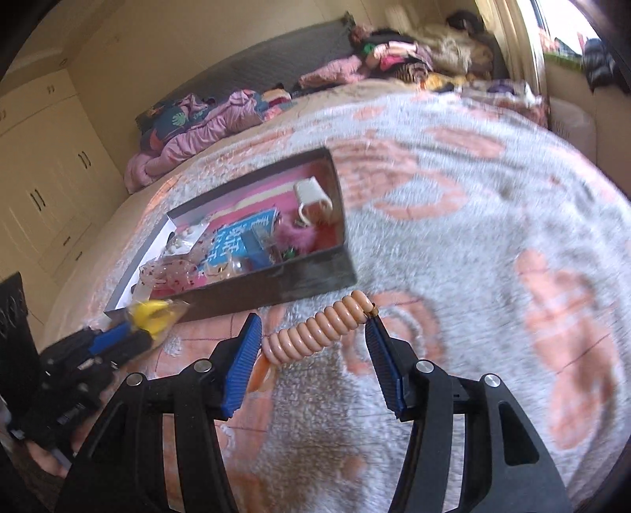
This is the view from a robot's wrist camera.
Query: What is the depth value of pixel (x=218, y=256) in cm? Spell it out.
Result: Twenty-six centimetres
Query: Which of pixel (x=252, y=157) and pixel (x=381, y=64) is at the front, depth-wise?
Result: Pixel (x=252, y=157)
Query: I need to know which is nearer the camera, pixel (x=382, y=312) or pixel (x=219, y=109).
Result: Pixel (x=382, y=312)
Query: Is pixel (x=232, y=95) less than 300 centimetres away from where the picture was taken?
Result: Yes
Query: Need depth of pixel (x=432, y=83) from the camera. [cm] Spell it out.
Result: One hundred six centimetres
